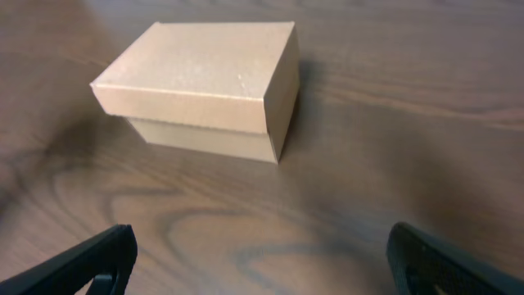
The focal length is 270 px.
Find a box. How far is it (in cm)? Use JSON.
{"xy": [199, 84], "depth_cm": 24.8}
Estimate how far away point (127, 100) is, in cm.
27.3
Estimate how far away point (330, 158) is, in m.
0.308
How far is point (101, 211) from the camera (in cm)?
32.4
